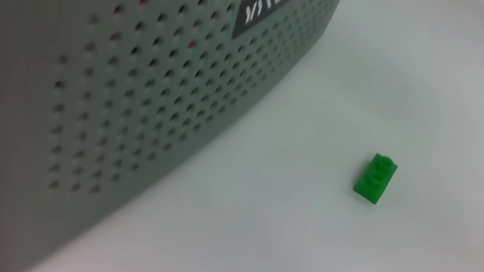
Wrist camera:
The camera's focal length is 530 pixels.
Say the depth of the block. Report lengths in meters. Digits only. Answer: 0.32
